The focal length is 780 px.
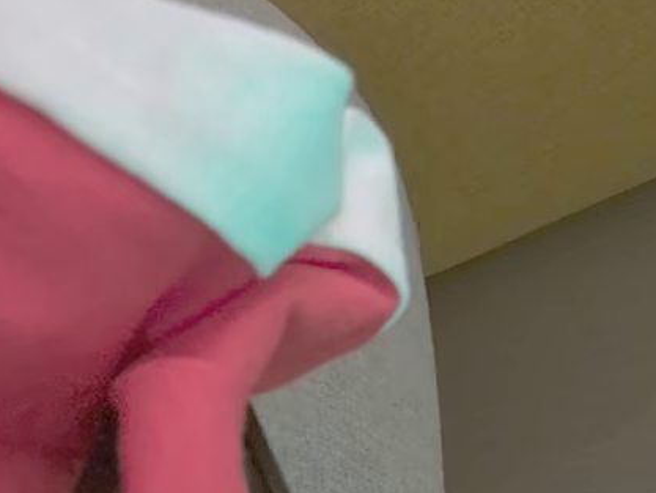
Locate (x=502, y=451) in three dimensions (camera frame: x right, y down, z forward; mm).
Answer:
(122, 146, 570)

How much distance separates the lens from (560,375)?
561 millimetres

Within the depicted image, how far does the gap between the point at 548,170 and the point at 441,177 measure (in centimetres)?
6.2

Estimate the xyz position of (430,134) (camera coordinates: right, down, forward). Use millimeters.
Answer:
(57, -63, 485)

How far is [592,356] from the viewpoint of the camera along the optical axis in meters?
0.549

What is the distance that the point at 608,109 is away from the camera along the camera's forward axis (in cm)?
47.3

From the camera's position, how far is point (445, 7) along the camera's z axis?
0.416 m

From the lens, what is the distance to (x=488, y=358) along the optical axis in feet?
1.988

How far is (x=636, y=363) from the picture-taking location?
1.729ft

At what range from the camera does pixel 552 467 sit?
53.9 cm

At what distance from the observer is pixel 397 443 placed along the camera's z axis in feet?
0.837

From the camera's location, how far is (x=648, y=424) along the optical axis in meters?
0.506

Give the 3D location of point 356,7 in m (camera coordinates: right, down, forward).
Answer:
(0.012, -0.119, 0.419)
